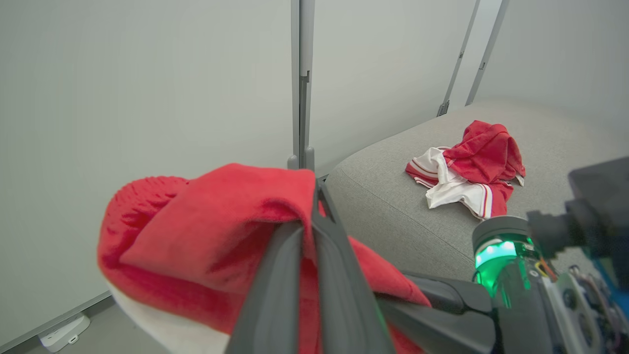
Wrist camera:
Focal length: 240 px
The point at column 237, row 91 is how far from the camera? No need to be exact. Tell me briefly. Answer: It's 57 cm away.
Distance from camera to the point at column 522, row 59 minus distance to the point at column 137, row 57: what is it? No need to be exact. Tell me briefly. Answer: by 65 cm
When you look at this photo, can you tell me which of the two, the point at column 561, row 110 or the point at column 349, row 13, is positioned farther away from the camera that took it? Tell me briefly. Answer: The point at column 561, row 110 is farther.
